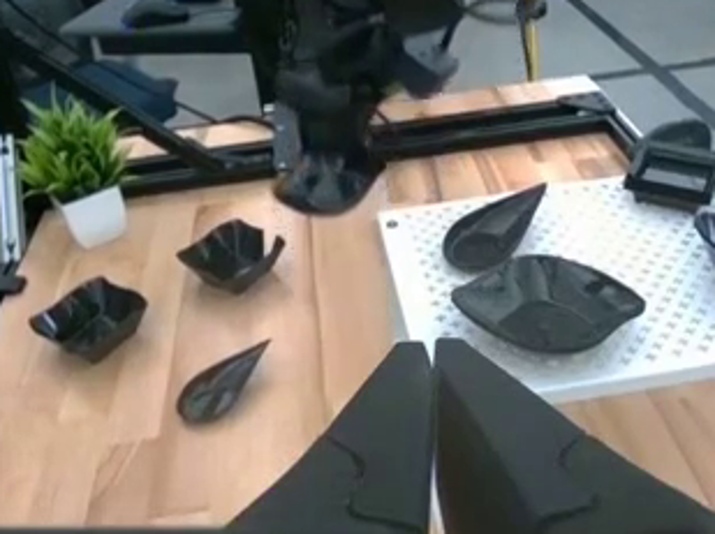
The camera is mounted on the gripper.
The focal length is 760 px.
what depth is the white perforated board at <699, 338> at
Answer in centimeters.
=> about 44.6 centimeters
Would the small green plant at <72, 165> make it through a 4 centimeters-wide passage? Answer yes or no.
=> no
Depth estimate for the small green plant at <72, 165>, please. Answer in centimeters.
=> about 78.7 centimeters
